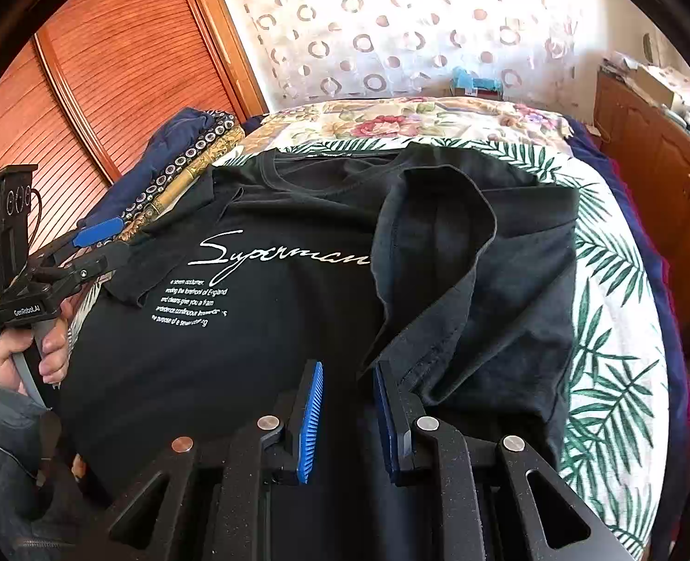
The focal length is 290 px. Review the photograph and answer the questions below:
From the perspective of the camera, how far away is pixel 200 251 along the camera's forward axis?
24.6cm

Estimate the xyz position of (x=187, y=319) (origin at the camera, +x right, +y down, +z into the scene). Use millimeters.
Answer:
(-118, 27, 192)

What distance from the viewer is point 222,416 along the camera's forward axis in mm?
139

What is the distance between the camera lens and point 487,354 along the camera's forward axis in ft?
0.416

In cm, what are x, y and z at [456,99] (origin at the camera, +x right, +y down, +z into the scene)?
(48.8, -81.0, 103.4)

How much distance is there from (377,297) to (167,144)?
411 mm

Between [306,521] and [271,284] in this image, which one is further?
[271,284]

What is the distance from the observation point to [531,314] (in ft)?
0.437

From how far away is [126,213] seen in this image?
0.324 m

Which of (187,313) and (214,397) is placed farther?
(187,313)

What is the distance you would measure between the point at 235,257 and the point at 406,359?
16.8 centimetres

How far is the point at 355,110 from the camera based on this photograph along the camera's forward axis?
3.581ft

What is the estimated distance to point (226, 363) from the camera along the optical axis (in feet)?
0.536

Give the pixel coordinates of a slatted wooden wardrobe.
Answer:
[109,74]

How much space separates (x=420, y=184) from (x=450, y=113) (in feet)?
3.429

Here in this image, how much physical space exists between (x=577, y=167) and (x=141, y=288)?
1.682 ft

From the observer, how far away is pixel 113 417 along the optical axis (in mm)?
136

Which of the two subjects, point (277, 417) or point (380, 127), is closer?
point (277, 417)
